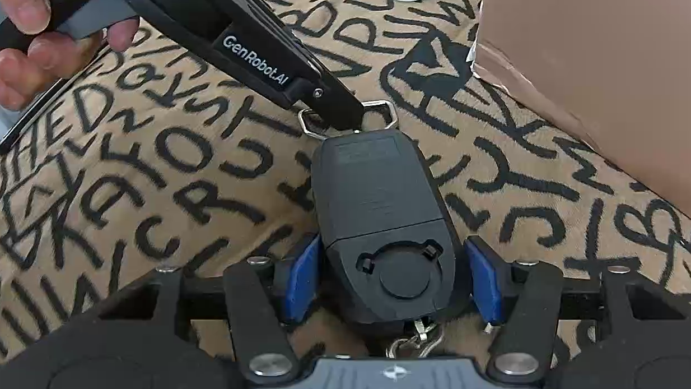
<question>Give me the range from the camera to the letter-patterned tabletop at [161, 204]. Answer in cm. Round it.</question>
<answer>The camera is 18 cm from the letter-patterned tabletop at [161, 204].</answer>
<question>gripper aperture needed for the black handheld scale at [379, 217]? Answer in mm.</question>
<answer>41 mm, roughly.</answer>
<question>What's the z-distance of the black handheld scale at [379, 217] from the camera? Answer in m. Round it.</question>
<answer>0.13 m from the camera.</answer>
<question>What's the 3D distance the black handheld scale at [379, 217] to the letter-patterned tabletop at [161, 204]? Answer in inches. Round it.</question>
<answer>They're about 5 in apart.</answer>
